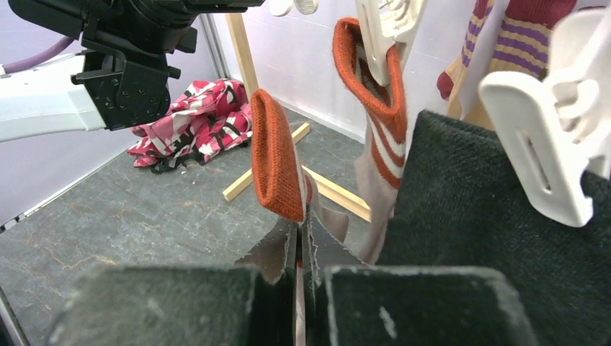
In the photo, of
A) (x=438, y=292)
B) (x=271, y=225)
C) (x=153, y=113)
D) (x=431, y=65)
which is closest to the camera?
(x=438, y=292)

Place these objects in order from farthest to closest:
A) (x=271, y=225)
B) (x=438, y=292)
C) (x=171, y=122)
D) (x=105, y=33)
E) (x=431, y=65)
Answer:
(x=171, y=122), (x=271, y=225), (x=431, y=65), (x=105, y=33), (x=438, y=292)

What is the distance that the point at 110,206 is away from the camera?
26.77 inches

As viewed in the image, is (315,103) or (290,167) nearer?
(290,167)

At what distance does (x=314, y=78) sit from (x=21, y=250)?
2.380 ft

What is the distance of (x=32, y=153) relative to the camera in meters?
0.708

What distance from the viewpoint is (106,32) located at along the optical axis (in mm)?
257

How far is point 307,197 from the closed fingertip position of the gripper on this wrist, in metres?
0.018

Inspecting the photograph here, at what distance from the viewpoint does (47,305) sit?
21.44 inches

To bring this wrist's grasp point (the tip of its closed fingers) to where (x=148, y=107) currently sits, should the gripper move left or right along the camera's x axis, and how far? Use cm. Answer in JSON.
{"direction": "left", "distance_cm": 14.7}

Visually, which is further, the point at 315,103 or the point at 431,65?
the point at 315,103

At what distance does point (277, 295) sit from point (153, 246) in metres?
0.643

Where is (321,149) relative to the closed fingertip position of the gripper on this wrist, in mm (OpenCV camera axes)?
(44, -75, 594)

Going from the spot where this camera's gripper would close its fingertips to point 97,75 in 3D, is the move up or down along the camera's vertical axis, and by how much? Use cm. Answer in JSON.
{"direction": "up", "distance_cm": 10.2}

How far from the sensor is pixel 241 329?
0.101 feet

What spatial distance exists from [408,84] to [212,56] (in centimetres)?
62.8

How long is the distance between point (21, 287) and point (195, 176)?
14.62 inches

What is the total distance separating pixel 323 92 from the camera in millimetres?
771

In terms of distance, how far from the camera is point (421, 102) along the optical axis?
60.1 centimetres

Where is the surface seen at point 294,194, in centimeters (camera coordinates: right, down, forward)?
(-0.4, 0.8, 11.5)

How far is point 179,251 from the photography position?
1.948 feet

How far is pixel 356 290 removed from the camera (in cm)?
3.2

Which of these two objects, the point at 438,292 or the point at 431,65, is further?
the point at 431,65

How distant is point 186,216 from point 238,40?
36.4 cm

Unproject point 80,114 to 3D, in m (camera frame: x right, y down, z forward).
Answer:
(-0.204, -0.055, 0.282)

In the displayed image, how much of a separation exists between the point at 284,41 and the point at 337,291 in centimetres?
79.3

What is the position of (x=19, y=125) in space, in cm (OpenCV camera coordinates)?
(-25.3, -4.3, 27.4)
